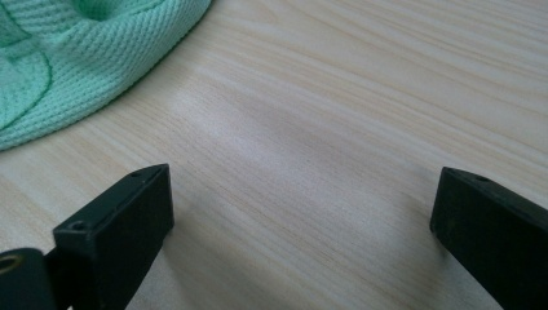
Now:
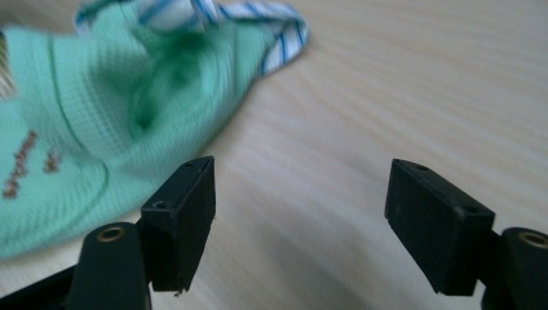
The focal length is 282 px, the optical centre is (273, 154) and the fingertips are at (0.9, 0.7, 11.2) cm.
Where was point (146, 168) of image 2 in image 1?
[97, 48]
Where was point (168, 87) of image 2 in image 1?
out of view
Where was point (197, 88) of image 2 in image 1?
out of view
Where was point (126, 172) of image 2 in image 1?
[71, 54]
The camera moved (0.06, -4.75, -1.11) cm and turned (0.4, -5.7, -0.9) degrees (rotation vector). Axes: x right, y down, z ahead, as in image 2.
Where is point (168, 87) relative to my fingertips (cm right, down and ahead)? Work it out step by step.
Match in image 1: out of view, so can't triangulate
Depth by eye ≈ 16.4 cm
Right of the camera = (x - centre x) · depth / focal length = (168 - 273) · 16.4 / 282 = -6.1 cm
Down from the camera = (y - centre y) · depth / focal length = (87 - 154) · 16.4 / 282 = -3.9 cm
From the fingertips = (right, down, depth) - fingertips = (-6.1, -3.9, 16.4) - (0.9, 0.7, 11.2) = (-7.0, -4.6, 5.2) cm
Would the fingertips close on that exact spot? no
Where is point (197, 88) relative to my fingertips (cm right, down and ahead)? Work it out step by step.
Match in image 1: out of view, so can't triangulate
Depth by eye ≈ 16.4 cm
Right of the camera = (x - centre x) · depth / focal length = (197 - 273) · 16.4 / 282 = -4.4 cm
Down from the camera = (y - centre y) · depth / focal length = (88 - 154) · 16.4 / 282 = -3.8 cm
From the fingertips = (right, down, depth) - fingertips = (-4.4, -3.8, 16.4) - (0.9, 0.7, 11.2) = (-5.3, -4.5, 5.2) cm
Would the fingertips close on that exact spot? no
